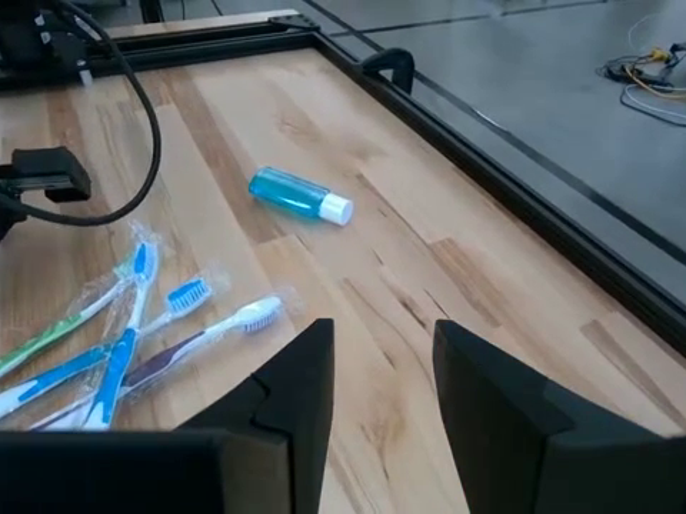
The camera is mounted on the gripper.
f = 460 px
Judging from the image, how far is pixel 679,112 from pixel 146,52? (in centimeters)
298.5 centimetres
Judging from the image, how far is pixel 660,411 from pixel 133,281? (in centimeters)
35.0 centimetres
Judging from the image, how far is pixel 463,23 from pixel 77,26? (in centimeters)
354.7 centimetres
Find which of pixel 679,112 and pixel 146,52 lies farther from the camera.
pixel 679,112
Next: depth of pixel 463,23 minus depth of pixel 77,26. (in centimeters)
296.3 centimetres
